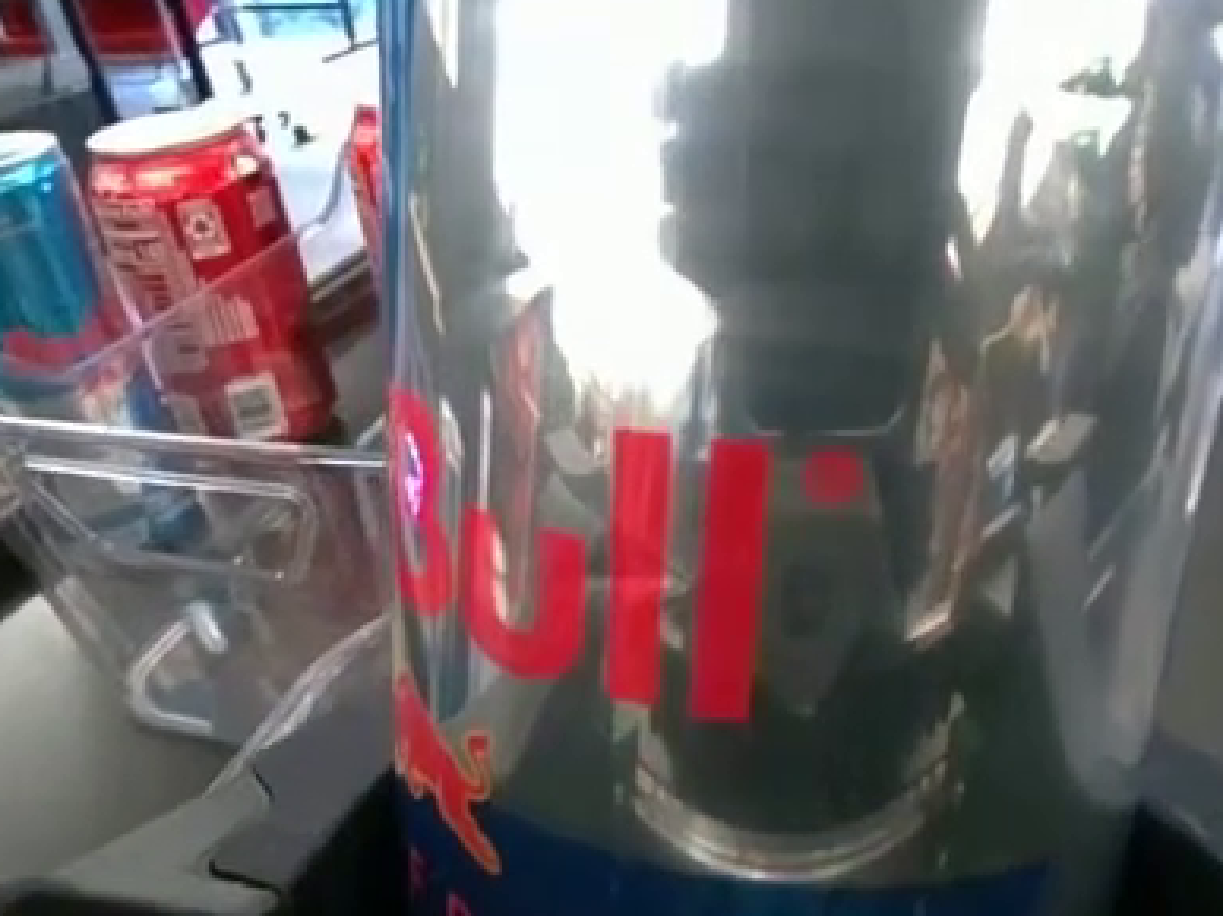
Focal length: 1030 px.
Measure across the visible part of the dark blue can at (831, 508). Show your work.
Physical span ≈ 5.2 cm
Opposite edges: (393, 508), (1189, 508)
Apparent span = 1189 − 393 = 796 px
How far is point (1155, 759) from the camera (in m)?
0.076
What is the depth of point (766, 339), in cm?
5.6
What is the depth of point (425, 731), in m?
0.071
